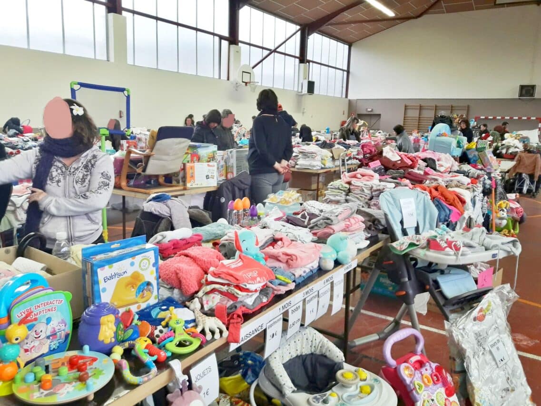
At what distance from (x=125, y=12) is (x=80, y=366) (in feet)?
36.9

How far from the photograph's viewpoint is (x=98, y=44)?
10.2m

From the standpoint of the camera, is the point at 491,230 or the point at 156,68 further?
the point at 156,68

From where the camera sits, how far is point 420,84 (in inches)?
752

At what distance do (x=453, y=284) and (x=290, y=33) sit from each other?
617 inches

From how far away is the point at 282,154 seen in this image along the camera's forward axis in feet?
13.0

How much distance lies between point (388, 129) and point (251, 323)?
20.1 meters

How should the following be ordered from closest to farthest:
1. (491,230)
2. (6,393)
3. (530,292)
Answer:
(6,393) < (530,292) < (491,230)

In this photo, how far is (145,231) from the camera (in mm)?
2410

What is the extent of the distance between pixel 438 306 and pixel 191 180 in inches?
95.2

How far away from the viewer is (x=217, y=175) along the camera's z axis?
422 cm

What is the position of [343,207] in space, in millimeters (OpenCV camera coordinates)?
(424, 25, 2512)

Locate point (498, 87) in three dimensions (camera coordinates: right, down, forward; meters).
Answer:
(9.31, -4.69, 17.56)

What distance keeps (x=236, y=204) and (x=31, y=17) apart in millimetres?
8698

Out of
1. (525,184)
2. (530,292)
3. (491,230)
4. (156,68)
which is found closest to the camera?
(530,292)

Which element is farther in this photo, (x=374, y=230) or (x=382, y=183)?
(x=382, y=183)

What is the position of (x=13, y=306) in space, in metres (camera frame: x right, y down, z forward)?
(-0.58, 0.23, 0.97)

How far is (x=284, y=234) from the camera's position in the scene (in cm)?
205

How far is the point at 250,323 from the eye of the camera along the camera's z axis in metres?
1.36

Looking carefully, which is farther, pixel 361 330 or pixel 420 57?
pixel 420 57

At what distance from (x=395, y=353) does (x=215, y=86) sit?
465 inches

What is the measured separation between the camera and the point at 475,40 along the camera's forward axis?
17656 mm

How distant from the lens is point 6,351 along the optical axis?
934 mm
